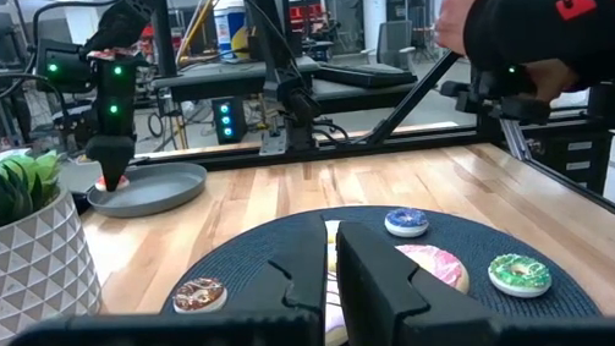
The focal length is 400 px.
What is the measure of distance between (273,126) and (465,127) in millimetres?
395

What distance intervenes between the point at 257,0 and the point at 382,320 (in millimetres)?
683

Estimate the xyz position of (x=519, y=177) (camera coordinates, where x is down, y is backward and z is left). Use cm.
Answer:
(0.7, -61.6, -32.6)

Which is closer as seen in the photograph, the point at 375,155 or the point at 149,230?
the point at 149,230

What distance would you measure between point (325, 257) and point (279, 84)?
66.9 centimetres

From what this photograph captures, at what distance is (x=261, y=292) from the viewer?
6.5cm

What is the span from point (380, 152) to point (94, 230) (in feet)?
1.705

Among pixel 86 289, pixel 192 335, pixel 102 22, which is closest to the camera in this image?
pixel 192 335

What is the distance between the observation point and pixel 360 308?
81 mm

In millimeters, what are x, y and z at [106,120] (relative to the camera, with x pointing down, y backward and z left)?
(-78, -576, 298)

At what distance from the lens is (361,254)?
0.266ft

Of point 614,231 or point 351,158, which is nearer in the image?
point 614,231

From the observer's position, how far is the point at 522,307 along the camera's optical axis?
343 millimetres

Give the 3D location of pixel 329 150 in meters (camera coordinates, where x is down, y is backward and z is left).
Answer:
(-0.044, -0.780, -0.043)

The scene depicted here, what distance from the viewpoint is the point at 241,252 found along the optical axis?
48.2 centimetres

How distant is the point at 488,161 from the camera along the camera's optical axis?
683mm

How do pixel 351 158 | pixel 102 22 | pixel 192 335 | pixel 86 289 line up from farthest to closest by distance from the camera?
pixel 351 158 → pixel 102 22 → pixel 86 289 → pixel 192 335

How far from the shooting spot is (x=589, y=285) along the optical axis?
382mm

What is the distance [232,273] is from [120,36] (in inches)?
15.26

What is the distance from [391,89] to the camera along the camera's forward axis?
32.07 inches

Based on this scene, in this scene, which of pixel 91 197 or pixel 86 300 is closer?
pixel 86 300

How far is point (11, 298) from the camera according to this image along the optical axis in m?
0.317

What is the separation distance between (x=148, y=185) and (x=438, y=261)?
0.531 meters
